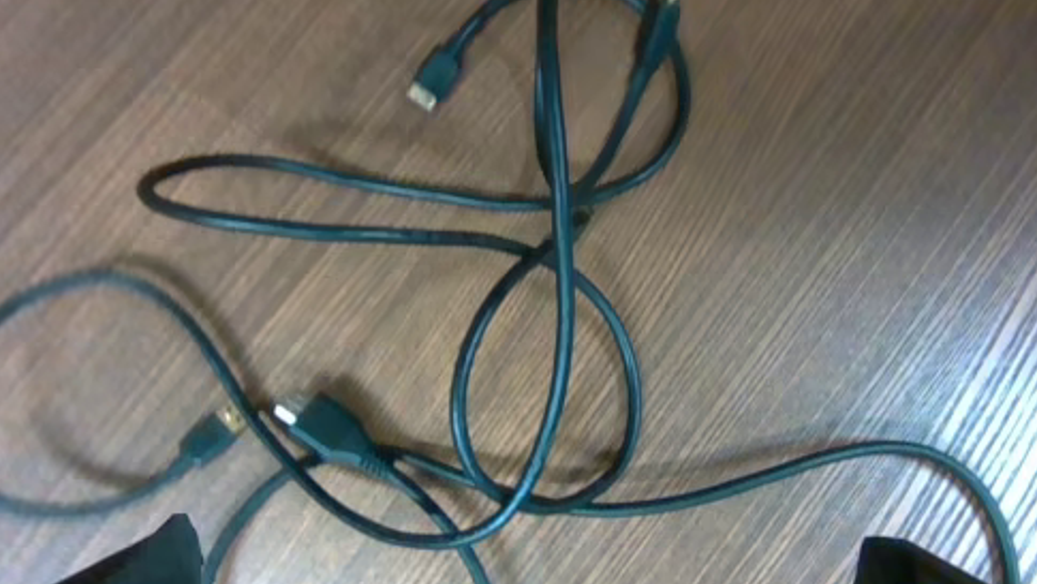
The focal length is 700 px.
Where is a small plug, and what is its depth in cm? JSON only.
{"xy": [326, 431], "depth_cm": 27.8}
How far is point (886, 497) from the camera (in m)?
0.284
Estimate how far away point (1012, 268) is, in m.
0.298
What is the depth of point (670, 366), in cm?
29.6
